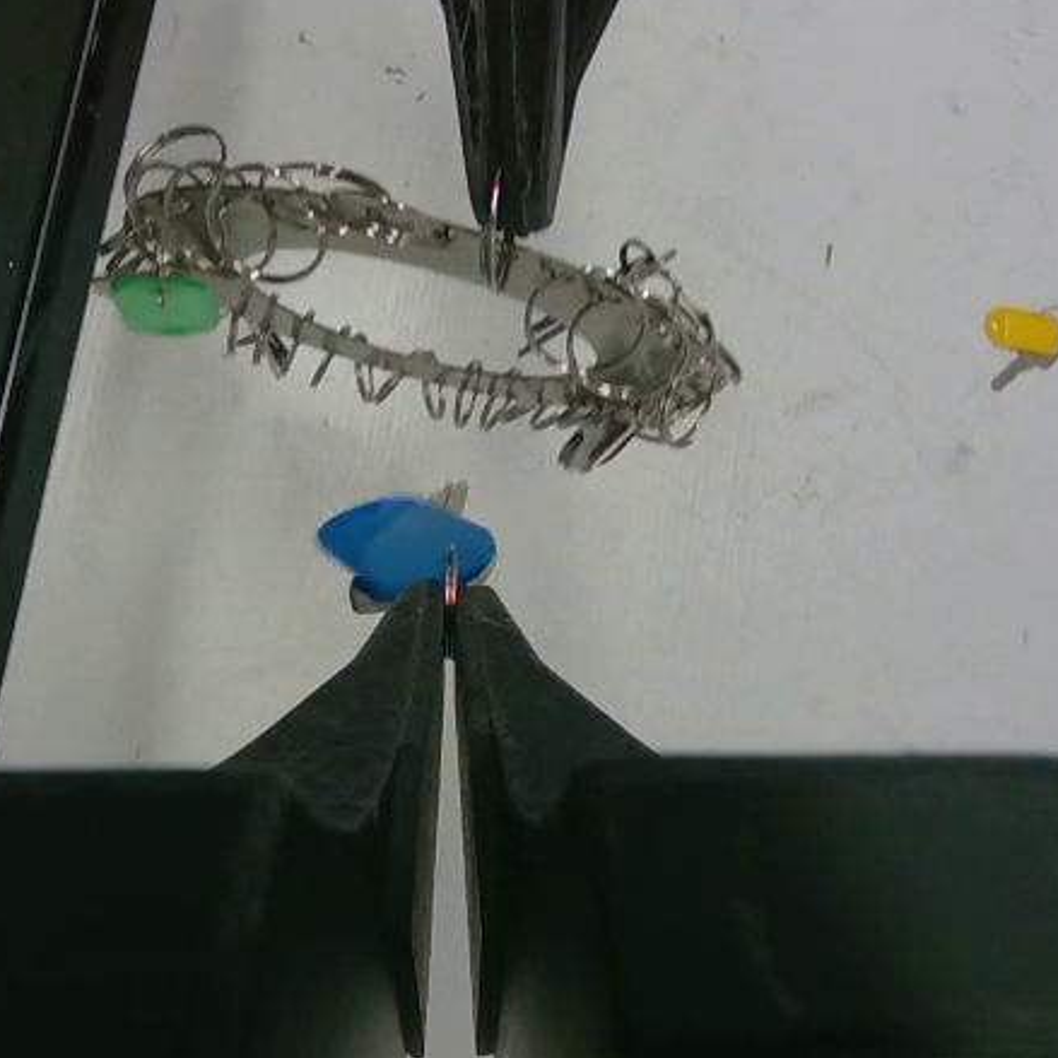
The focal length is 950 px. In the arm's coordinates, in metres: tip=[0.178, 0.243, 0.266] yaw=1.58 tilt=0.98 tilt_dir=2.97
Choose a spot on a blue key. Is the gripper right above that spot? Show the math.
Blue key: pixel (398, 538)
Spot straight below the gripper: (288, 582)
Offset right in the image ≈ -0.006 m (as if seen from straight overhead; perspective puts the point's pixel right of the landing spot)
Offset up in the image ≈ 0.011 m
Image right, in the arm's axes = (cos(yaw), sin(yaw)) = (cos(1.58), sin(1.58)) = (-0.009, 1.000)
Image up, in the arm's axes = (-sin(yaw), cos(yaw)) = (-1.000, -0.009)
Move = offset right × image right + offset up × image up = -0.006 × (-0.009, 1.000) + 0.011 × (-1.000, -0.009) = (-0.011, -0.006) m
Goal = tip + move = (0.178, 0.243) + (-0.011, -0.006) = (0.167, 0.237) m
Distance to move = √((-0.011)² + (-0.006)²) = 0.013 m
Lined up (within 0.02 m)? 0.013 < 0.02, so yes
